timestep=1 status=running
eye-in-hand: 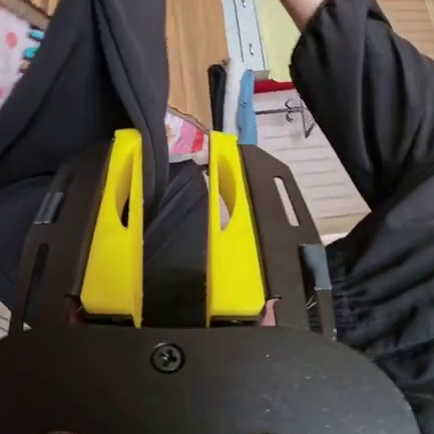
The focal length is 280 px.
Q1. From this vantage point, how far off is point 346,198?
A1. 3.62 m

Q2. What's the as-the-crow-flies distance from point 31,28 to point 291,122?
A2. 3.64 m

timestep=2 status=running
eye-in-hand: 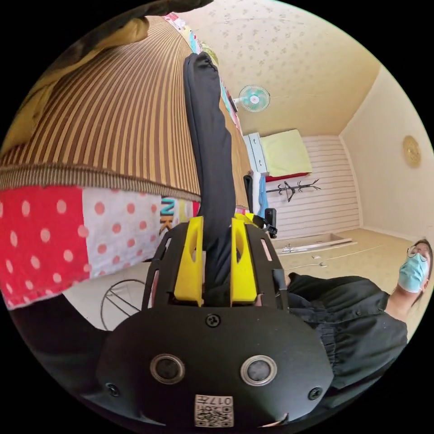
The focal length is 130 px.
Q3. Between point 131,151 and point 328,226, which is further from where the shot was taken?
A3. point 328,226

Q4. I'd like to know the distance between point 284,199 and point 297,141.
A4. 1.61 m

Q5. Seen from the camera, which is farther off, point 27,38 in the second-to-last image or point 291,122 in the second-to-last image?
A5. point 291,122 in the second-to-last image

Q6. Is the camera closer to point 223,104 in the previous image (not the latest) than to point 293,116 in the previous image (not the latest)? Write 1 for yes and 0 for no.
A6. 1

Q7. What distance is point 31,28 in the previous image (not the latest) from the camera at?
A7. 0.17 m

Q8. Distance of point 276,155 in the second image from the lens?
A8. 2.82 m

